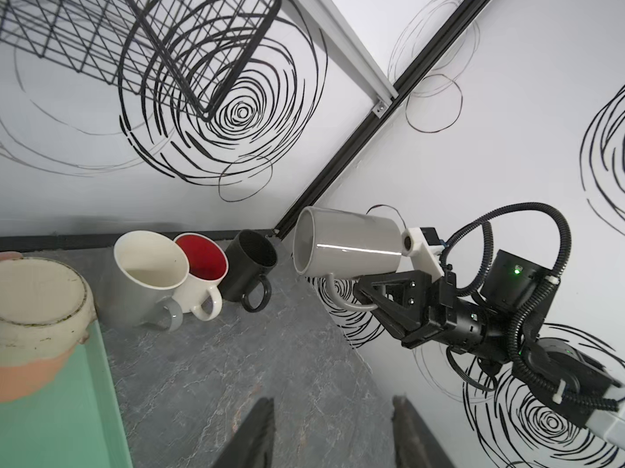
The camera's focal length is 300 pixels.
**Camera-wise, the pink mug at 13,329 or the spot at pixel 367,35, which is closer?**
the pink mug at 13,329

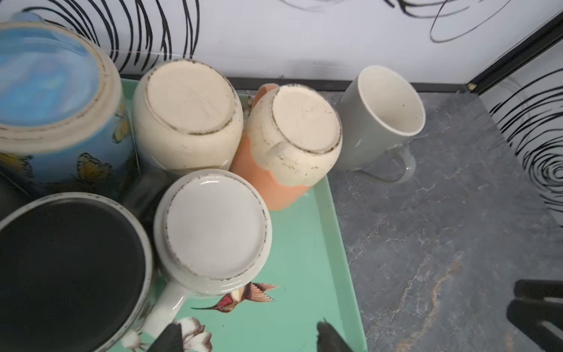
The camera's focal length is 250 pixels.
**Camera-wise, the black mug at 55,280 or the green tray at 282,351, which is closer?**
the black mug

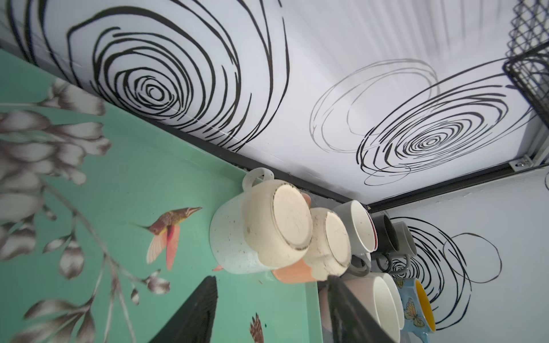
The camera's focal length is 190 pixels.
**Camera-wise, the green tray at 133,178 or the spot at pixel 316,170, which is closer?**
the green tray at 133,178

